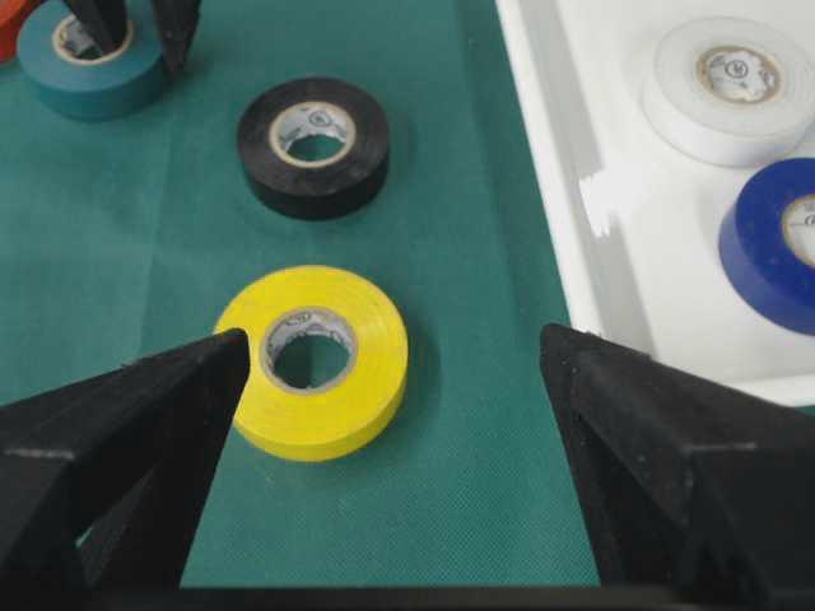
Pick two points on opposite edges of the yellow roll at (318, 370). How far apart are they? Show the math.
Physical span: about 7.8 cm
Endpoints: (298, 267), (336, 459)
Span in the image = sqrt((336 - 298)^2 + (459 - 267)^2) = 196 px
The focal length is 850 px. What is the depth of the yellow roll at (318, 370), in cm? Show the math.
Depth = focal length * physical span / span in the image = 850 * 7.8 / 196 = 33.8 cm
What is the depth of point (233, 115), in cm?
41.6
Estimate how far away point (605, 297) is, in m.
0.350
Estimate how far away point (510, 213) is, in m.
0.376
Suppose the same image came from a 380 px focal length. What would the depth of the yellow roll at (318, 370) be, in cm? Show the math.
Depth = focal length * physical span / span in the image = 380 * 7.8 / 196 = 15.1 cm
